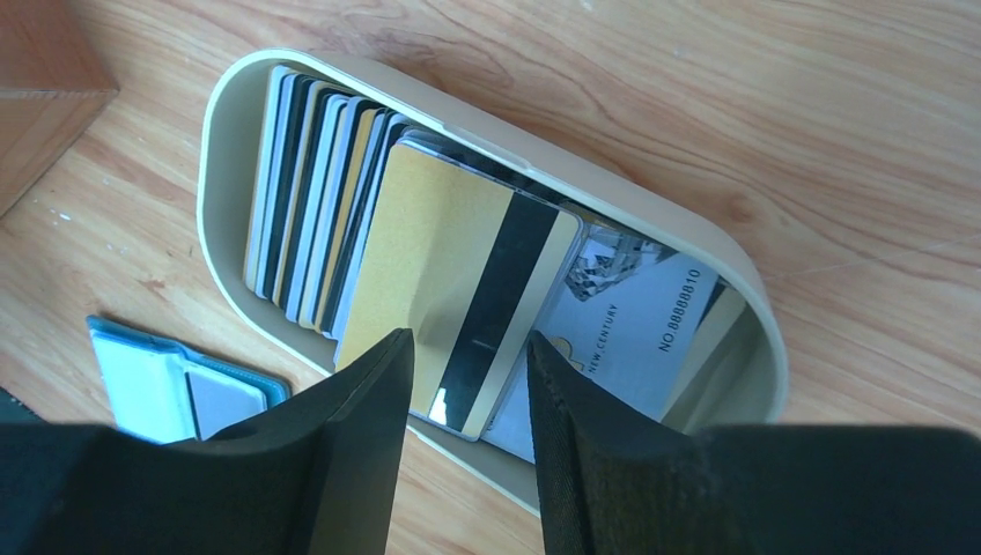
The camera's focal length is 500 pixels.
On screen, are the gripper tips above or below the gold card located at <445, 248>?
Below
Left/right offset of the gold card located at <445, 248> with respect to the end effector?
Left: 0.5 cm
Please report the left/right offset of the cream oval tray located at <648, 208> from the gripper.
Right: 4.7 cm
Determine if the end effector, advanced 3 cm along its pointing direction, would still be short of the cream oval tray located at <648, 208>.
Nope
